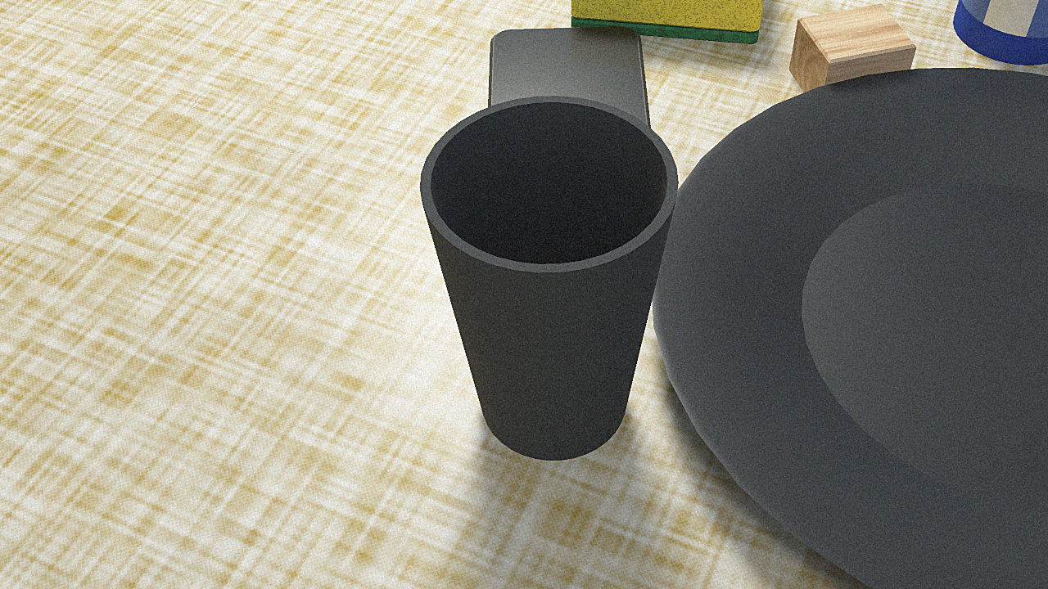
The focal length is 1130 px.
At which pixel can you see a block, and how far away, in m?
[848, 47], 0.472 m

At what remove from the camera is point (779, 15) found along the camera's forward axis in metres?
0.538

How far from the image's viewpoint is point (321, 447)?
0.384 m

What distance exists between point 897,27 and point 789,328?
0.526 ft

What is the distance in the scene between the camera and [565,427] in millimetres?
359

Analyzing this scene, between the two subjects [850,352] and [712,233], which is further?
[712,233]

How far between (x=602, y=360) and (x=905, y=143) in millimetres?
201

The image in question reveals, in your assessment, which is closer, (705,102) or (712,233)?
(712,233)

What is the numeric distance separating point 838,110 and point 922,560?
20.5 cm

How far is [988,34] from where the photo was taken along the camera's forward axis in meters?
0.504

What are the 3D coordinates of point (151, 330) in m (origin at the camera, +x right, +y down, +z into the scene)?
(-0.139, 0.013, 0.421)

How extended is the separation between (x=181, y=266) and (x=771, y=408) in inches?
9.12

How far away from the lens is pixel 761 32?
1.738 ft

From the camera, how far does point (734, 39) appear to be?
52.2 cm

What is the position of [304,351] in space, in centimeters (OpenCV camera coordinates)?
(-8.0, 2.1, 41.2)

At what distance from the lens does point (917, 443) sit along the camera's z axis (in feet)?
1.220

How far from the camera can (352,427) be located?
0.389 meters

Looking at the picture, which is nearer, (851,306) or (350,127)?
(851,306)
